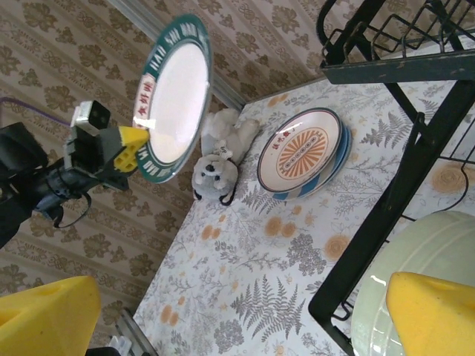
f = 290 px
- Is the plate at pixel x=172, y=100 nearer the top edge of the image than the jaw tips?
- Yes
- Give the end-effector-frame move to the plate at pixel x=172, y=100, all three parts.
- Left by 87 mm, up by 2 mm, forward by 322 mm
